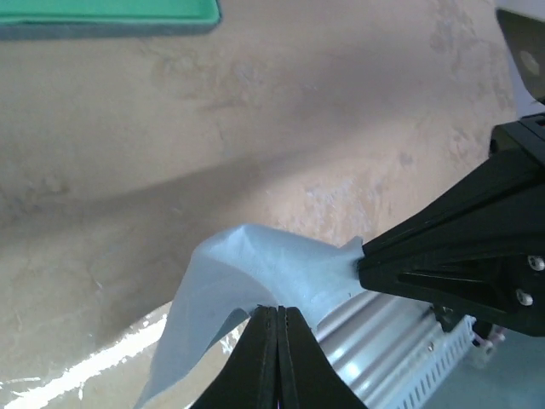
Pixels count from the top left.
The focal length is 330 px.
1. Range to pixel (298, 24)? Roughly is fine. Write numbers in words.
Eleven inches
2. Next: pixel (339, 355) or pixel (64, 239), which is closer to the camera?
Pixel (64, 239)
3. Estimate depth: pixel (426, 188). Roughly is fine. Write numbers in words.
Fifteen inches
